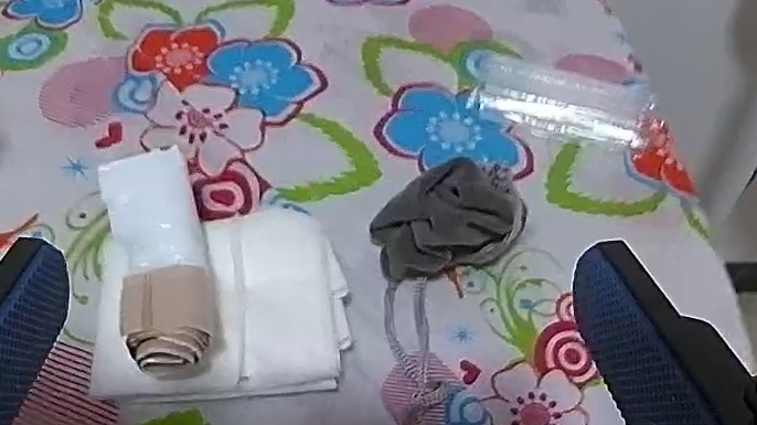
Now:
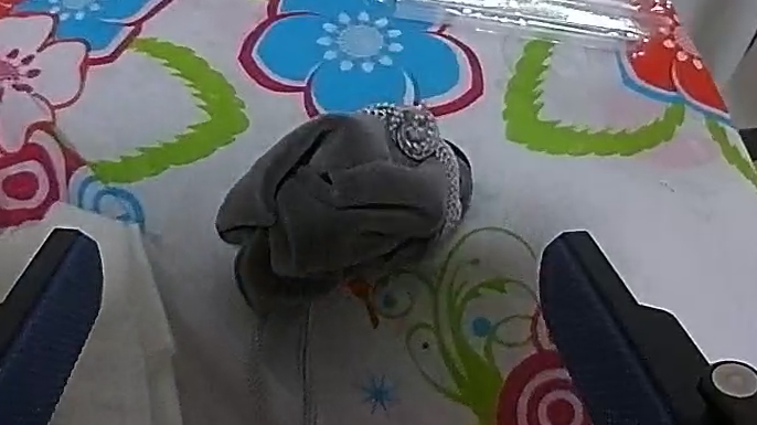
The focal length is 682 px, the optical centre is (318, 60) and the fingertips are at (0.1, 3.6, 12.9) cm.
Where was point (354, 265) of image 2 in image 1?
[461, 247]
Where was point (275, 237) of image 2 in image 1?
[418, 225]
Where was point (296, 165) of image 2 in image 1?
[435, 184]
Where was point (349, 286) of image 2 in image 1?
[446, 274]
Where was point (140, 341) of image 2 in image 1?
[327, 286]
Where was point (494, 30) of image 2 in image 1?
[543, 134]
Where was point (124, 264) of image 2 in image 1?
[319, 239]
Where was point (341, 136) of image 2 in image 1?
[463, 169]
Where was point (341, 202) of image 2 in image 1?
[462, 204]
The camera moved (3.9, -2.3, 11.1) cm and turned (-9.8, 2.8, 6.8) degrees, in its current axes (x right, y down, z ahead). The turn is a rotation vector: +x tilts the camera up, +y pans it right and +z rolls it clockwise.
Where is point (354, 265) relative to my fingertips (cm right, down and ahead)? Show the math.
In image 1: (461, 247)
Lens distortion: small
With the camera's turn undone = (461, 247) rotated by (9.8, -2.8, -6.8) degrees = (436, 110)
Shift in y = 110 - 265 = -155 px
Pixels from centre = 110 - 60 = 50 px
Depth = (focal length · move down - pixels from centre · move ahead) / shift = (682 · (-2.3) - 50 · 11.1) / (-155) = (-1568.6 - 555) / (-155) = -2123.6 / (-155) = 13.7 cm
Right of the camera = (x - centre x) · depth / focal length = (354 - 318) · 13.7 / 682 = 0.7 cm
Down from the camera = (y - centre y) · depth / focal length = (265 - 60) · 13.7 / 682 = 4.1 cm
Offset = (right, down, depth) - fingertips = (0.7, 4.1, 13.7) - (0.1, 3.6, 12.9) = (0.6, 0.5, 0.8) cm
Between the fingers? maybe
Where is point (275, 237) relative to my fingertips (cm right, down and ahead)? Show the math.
In image 1: (418, 225)
Lens distortion: small
With the camera's turn undone = (418, 225) rotated by (9.8, -2.8, -6.8) degrees = (394, 94)
Shift in y = 94 - 237 = -143 px
Pixels from centre = 94 - 60 = 34 px
Depth = (focal length · move down - pixels from centre · move ahead) / shift = (682 · (-2.3) - 34 · 11.1) / (-143) = (-1568.6 - 377.4) / (-143) = -1946 / (-143) = 13.6 cm
Right of the camera = (x - centre x) · depth / focal length = (275 - 318) · 13.6 / 682 = -0.9 cm
Down from the camera = (y - centre y) · depth / focal length = (237 - 60) · 13.6 / 682 = 3.5 cm
Offset = (right, down, depth) - fingertips = (-0.9, 3.5, 13.6) - (0.1, 3.6, 12.9) = (-1.0, -0.1, 0.7) cm
Between the fingers? maybe
